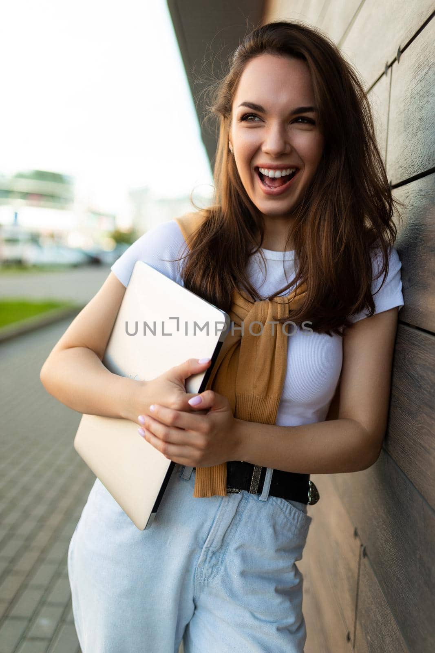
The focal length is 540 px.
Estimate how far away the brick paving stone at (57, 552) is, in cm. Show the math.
Opposite edges: (66, 541), (58, 561)
True size ≈ 13.9 cm
Apparent size = √((66 - 58)² + (561 - 541)²) = 22 px
Distance = focal length · true size / apparent size = 540 · 13.9 / 22 = 341.2 cm
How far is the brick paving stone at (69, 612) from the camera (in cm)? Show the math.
Opposite edges: (68, 600), (72, 626)
True size ≈ 14.0 cm
Apparent size = √((72 - 68)² + (626 - 600)²) = 26 px
Distance = focal length · true size / apparent size = 540 · 14.0 / 26 = 290.8 cm
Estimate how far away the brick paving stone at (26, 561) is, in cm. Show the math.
Opposite edges: (37, 549), (18, 571)
True size ≈ 17.9 cm
Apparent size = √((37 - 18)² + (571 - 549)²) = 29 px
Distance = focal length · true size / apparent size = 540 · 17.9 / 29 = 333.3 cm
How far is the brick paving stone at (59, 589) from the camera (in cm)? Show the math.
Opposite edges: (65, 574), (53, 604)
True size ≈ 18.2 cm
Apparent size = √((65 - 53)² + (604 - 574)²) = 32 px
Distance = focal length · true size / apparent size = 540 · 18.2 / 32 = 307.1 cm
